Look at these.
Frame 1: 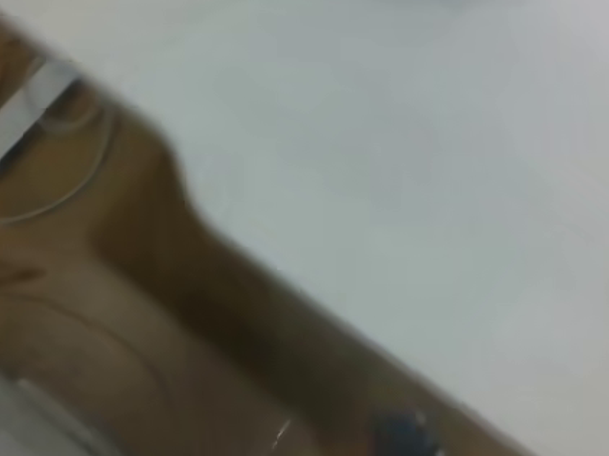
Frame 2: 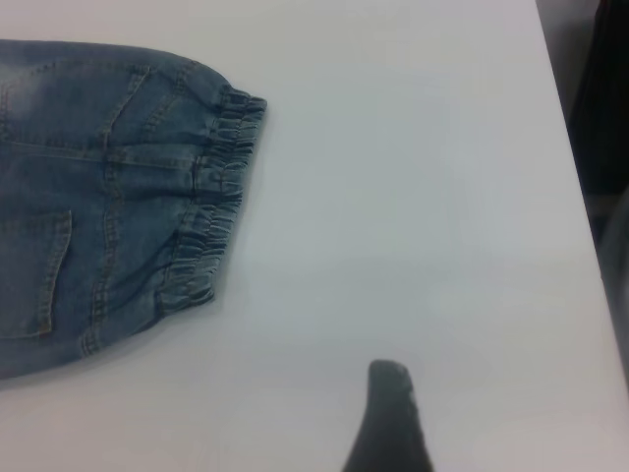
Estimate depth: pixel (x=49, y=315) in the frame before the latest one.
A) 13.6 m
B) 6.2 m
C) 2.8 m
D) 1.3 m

D)

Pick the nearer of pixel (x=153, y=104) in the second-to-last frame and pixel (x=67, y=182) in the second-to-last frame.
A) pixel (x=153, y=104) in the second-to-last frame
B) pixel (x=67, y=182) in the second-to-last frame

A)

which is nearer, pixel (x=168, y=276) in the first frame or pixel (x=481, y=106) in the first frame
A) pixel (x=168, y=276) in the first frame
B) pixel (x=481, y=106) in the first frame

B)

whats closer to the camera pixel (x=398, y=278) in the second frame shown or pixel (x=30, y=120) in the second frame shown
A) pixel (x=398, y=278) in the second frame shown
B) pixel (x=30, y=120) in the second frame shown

A)

